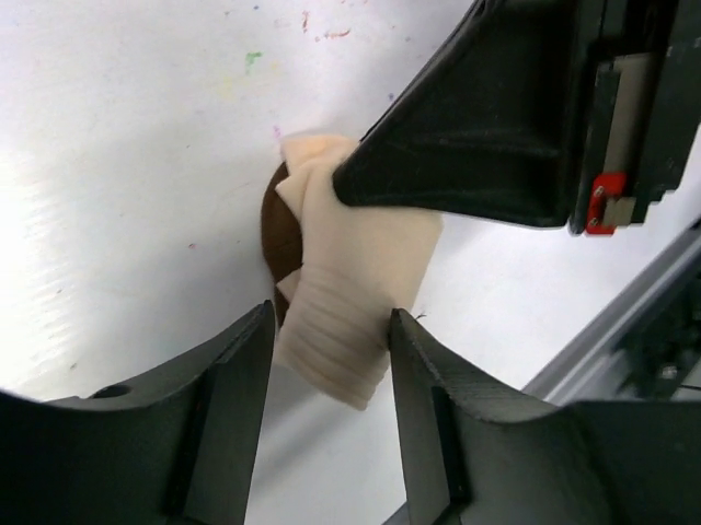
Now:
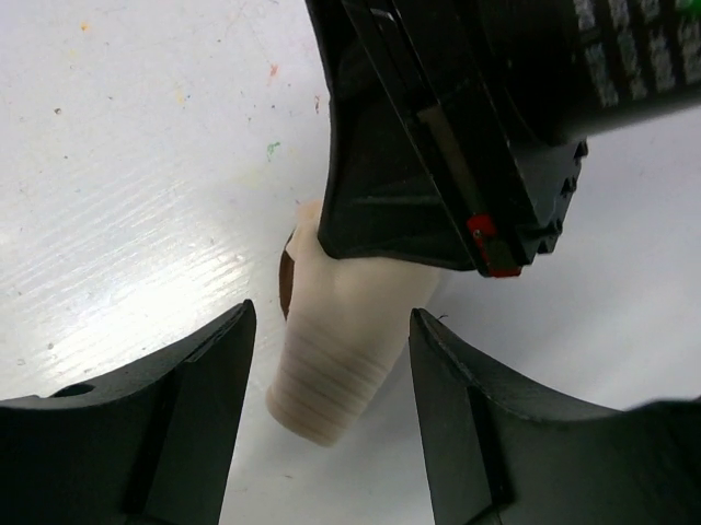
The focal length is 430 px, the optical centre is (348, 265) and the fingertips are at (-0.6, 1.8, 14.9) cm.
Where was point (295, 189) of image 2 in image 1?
[274, 114]
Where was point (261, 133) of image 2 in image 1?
[239, 36]
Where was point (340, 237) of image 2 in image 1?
[369, 182]
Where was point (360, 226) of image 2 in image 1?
[403, 173]
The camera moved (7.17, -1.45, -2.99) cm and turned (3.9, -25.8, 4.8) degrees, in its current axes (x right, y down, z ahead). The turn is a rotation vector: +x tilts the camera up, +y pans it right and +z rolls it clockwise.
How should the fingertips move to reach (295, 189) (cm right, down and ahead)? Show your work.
Same point in image 1: (274, 114)
Lens distortion: small
Corrected for the turn = (274, 114) rotated by (-3.9, 25.8, -4.8) degrees = (459, 142)
Shift in x = 459 − 295 = 164 px
Pixels from centre = 459 − 348 = 111 px
Depth = (focal length × move right − pixels from centre × move ahead) / shift = (430 × 7.17 − 111 × (-2.99)) / 164 = (3083.1 − (-331.89)) / 164 = 3414.99 / 164 = 20.8 cm
Right of the camera = (x − centre x) × depth / focal length = (295 − 348) × 20.8 / 430 = -2.6 cm
Down from the camera = (y − centre y) × depth / focal length = (189 − 265) × 20.8 / 430 = -3.7 cm
Offset = (right, down, depth) − fingertips = (-2.6, -3.7, 20.8) − (-0.6, 1.8, 14.9) = (-2.0, -5.5, 5.9) cm
Is that point where the fingertips would close? no
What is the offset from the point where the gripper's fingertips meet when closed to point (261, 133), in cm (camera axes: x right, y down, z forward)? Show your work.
Same point in image 1: (239, 36)
Lens distortion: small
Corrected for the turn = (239, 36) rotated by (-3.9, 25.8, -4.8) degrees = (419, 78)
Shift in x = 419 − 261 = 158 px
Pixels from centre = 419 − 348 = 71 px
Depth = (focal length × move right − pixels from centre × move ahead) / shift = (430 × 7.17 − 71 × (-2.99)) / 158 = (3083.1 − (-212.29)) / 158 = 3295.39 / 158 = 20.9 cm
Right of the camera = (x − centre x) × depth / focal length = (261 − 348) × 20.9 / 430 = -4.2 cm
Down from the camera = (y − centre y) × depth / focal length = (133 − 265) × 20.9 / 430 = -6.4 cm
Offset = (right, down, depth) − fingertips = (-4.2, -6.4, 20.9) − (-0.6, 1.8, 14.9) = (-3.6, -8.2, 6.0) cm
Is that point where the fingertips would close? no
